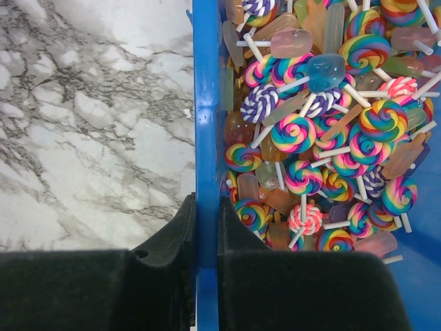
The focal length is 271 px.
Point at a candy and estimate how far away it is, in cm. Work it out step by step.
Location: (310, 138)
Opposite edges: (276, 147), (313, 122)
Size in the image = sqrt((313 - 276)^2 + (147 - 122)^2) = 45 px
Actual size: about 2.6 cm
Depth = focal length * actual size / size in the image = 271 * 2.6 / 45 = 15.7 cm
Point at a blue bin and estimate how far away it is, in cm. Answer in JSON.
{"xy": [205, 103], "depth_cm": 11.9}
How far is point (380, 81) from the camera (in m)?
0.15
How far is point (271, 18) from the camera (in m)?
0.15
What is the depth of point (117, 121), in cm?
23.4
